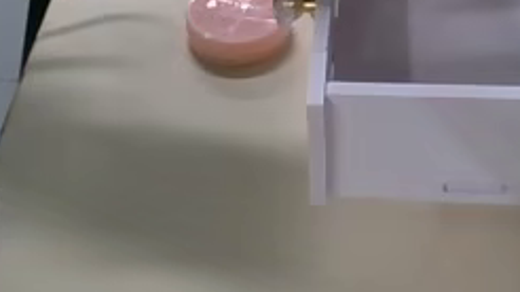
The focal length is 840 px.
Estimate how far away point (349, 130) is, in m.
0.240
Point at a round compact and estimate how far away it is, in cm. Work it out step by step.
Position in the image: (235, 32)
Edge pixels: (187, 23), (284, 23)
Span in the image = 284 - 187 = 97 px
Physical span ~ 4.8 cm
Depth = focal length * physical span / span in the image = 840 * 4.8 / 97 = 41.6 cm
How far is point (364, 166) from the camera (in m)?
0.249
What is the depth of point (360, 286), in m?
0.305
